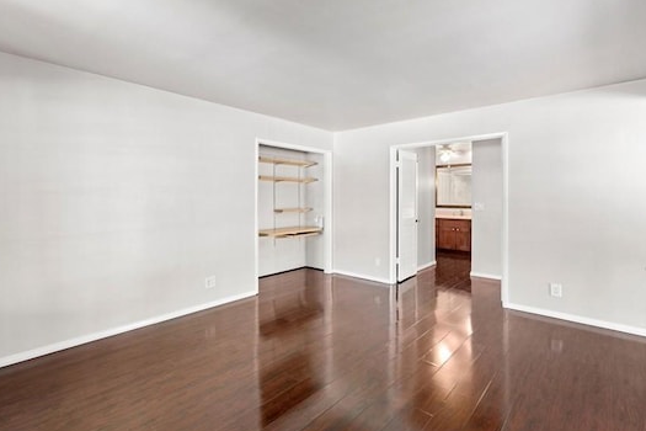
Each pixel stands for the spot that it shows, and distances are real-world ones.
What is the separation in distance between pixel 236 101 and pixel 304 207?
109 inches

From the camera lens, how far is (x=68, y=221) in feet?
9.76

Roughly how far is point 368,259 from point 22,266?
176 inches

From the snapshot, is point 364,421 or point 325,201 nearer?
point 364,421

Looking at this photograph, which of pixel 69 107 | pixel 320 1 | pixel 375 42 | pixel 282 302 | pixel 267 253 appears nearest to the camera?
pixel 320 1

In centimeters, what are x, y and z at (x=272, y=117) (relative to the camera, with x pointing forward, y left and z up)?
(487, 77, 147)

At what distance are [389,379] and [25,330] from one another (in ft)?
10.1

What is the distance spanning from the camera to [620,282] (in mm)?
3695

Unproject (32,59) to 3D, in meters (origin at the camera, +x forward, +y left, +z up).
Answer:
(2.70, 2.54, 1.36)

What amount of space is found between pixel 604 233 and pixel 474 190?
7.90 ft

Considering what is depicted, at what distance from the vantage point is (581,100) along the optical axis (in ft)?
12.5

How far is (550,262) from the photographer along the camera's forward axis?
13.4 ft

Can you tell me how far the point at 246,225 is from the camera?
15.1ft

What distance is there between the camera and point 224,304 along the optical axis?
4.30 m

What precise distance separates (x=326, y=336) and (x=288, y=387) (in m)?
0.94

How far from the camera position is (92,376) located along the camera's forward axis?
2.59m

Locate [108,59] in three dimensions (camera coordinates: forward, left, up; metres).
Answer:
(2.73, 1.87, 1.36)

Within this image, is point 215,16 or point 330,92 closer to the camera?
point 215,16

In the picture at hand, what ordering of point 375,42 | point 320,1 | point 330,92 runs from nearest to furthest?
point 320,1 → point 375,42 → point 330,92

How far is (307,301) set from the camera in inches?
178

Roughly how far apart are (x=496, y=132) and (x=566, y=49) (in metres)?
1.68

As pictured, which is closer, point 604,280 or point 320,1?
point 320,1

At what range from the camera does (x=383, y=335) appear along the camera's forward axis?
136 inches
